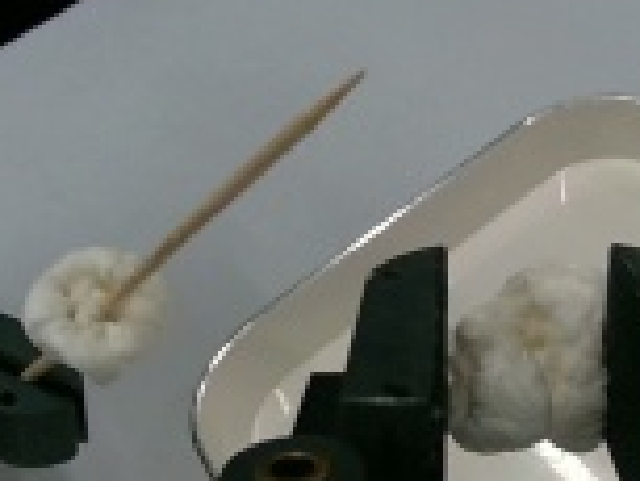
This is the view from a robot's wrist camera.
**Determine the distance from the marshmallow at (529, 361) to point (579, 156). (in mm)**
176 millimetres

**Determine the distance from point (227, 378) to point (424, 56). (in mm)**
159 millimetres

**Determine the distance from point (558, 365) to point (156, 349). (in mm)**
206 millimetres

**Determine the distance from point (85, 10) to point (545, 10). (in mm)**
280 millimetres

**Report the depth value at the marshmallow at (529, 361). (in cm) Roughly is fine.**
9 centimetres

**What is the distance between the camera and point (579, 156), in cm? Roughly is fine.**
26 centimetres

